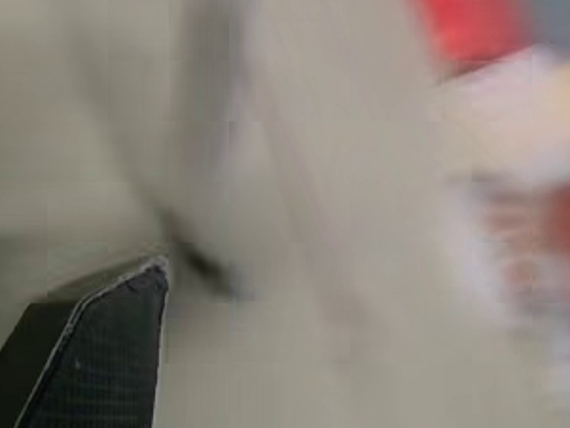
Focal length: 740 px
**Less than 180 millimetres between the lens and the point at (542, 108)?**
No.

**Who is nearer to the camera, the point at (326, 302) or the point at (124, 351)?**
point at (124, 351)

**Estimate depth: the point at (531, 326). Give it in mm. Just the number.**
361

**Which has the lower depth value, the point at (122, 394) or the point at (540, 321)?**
point at (122, 394)

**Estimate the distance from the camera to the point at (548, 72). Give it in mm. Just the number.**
409

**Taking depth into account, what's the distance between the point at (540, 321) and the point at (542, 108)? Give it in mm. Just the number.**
118

